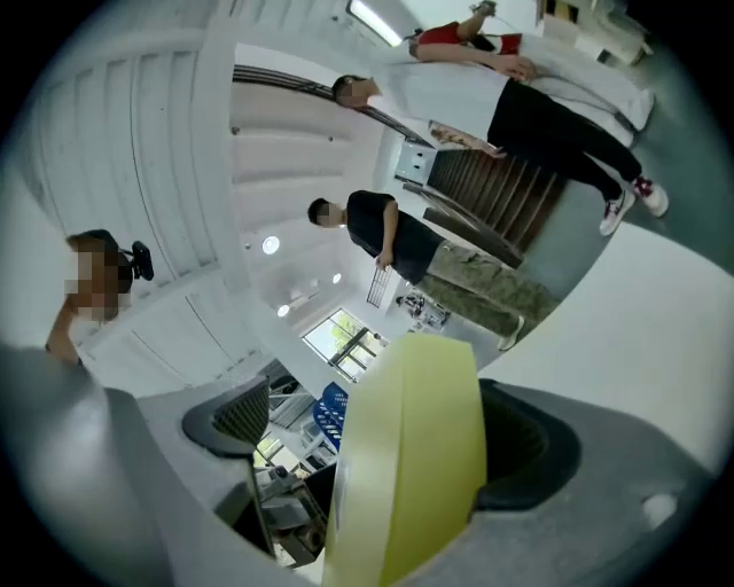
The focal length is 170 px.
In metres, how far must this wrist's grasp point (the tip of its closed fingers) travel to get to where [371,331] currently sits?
8.457

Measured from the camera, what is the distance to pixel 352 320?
8.825m

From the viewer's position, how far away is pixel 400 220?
1.044 m

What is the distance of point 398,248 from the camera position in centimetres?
106.3

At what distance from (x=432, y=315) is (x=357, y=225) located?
4487 mm

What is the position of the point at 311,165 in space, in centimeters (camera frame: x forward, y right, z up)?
(533.0, -212.9, 475.7)

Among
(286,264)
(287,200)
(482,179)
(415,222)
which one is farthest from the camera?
(286,264)

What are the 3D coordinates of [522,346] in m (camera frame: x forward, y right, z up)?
(0.255, 0.289, -0.099)

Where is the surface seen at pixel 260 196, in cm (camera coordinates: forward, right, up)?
(457.6, -346.9, 314.6)

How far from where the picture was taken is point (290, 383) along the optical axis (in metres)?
1.459

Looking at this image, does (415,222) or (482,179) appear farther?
(482,179)

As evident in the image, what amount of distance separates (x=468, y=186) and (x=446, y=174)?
1.389 meters

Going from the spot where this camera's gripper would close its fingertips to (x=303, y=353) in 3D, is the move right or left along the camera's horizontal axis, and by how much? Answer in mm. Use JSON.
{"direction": "left", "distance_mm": 577}

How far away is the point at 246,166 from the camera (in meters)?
3.658

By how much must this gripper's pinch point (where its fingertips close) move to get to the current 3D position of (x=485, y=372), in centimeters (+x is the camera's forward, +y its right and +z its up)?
(22.8, 27.5, -12.5)

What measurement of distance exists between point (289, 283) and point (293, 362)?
658.6cm

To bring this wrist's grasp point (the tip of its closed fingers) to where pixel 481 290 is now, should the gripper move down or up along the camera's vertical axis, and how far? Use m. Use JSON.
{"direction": "up", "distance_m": 0.074}

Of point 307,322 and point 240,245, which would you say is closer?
point 240,245

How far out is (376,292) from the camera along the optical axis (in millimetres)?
8934

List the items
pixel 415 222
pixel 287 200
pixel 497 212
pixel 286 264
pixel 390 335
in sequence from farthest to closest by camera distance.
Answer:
1. pixel 390 335
2. pixel 286 264
3. pixel 287 200
4. pixel 497 212
5. pixel 415 222

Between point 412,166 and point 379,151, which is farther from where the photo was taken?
point 412,166

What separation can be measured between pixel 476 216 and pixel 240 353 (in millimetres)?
4764

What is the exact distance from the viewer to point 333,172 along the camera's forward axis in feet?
20.480

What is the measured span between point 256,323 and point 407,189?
423.8cm

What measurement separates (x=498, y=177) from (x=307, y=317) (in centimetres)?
854.8

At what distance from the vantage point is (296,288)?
7348mm

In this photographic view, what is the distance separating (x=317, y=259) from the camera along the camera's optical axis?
7907mm
